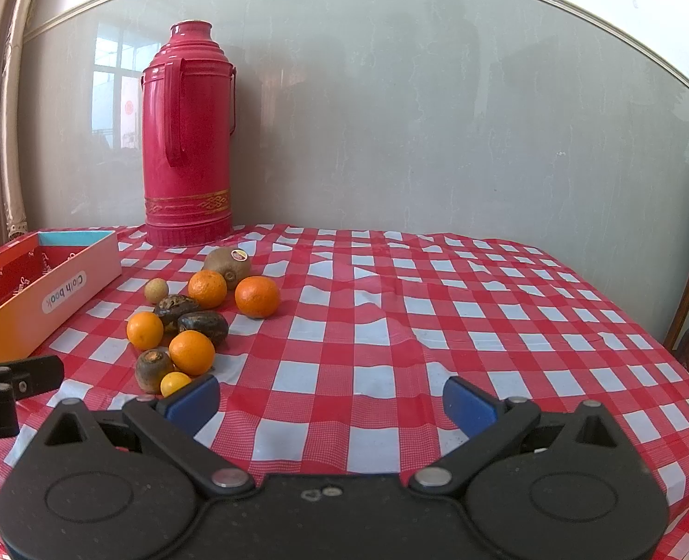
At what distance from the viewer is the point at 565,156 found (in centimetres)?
54.4

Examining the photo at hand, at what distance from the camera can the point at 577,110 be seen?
1.656ft

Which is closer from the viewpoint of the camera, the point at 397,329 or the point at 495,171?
the point at 397,329

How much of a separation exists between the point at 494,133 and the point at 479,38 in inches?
7.28

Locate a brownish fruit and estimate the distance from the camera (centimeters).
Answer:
(153, 369), 19.7 centimeters

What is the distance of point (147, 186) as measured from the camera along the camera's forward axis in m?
0.449

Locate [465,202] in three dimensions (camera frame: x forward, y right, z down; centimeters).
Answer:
(59.2, 22.1, -14.4)

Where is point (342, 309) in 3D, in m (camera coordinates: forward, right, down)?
(0.331, -0.002, 0.028)

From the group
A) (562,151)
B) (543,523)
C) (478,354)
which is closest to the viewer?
(543,523)

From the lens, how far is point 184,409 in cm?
9.6

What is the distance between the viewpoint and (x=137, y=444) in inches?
2.89

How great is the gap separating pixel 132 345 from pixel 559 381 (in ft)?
1.173

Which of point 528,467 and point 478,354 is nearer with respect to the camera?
point 528,467

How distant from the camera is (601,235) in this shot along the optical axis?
1.966ft

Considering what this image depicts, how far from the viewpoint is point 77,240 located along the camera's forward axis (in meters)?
0.357

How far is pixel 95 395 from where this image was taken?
18.6 centimetres

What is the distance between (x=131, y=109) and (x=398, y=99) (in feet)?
1.665

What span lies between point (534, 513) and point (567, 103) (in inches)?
28.58
